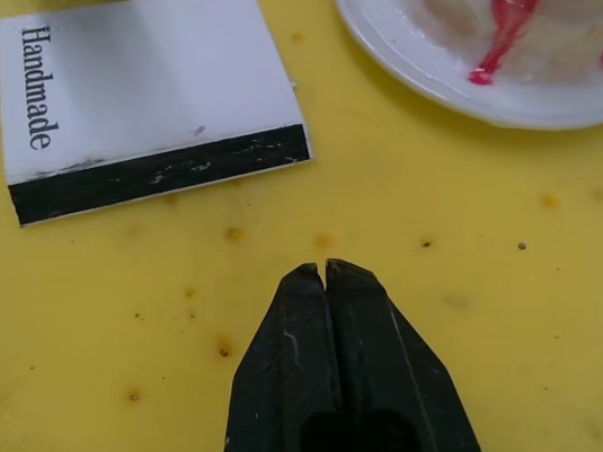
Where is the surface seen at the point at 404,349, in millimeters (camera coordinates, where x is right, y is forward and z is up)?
(16, 69, -19)

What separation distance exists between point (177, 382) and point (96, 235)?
0.162 ft

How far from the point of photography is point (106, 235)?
0.128 m

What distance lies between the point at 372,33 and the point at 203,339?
0.115m

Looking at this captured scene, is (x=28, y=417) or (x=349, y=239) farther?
(x=349, y=239)

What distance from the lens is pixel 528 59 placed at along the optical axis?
0.143m

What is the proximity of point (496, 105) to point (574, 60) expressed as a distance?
0.088ft

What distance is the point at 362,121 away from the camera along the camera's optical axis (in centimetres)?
15.7

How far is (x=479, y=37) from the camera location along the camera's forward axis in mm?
143

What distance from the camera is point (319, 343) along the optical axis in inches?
2.70

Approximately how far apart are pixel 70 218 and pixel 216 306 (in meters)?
0.052

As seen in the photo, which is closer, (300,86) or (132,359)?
(132,359)

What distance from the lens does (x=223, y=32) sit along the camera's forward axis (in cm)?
15.8

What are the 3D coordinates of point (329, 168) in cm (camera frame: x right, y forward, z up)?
(0.9, 14.7, 1.8)

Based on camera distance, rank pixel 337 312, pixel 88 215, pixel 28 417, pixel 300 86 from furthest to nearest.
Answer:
pixel 300 86
pixel 88 215
pixel 28 417
pixel 337 312

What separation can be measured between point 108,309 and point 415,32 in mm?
133

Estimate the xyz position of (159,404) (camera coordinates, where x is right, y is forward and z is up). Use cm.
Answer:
(-3.6, 10.9, -4.5)

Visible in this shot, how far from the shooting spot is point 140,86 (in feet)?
0.469

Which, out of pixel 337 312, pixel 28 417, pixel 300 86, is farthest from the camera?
pixel 300 86

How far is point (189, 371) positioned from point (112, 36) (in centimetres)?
11.6

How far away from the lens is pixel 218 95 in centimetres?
14.5

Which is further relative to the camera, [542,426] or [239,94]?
[239,94]

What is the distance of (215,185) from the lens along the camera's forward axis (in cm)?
13.8
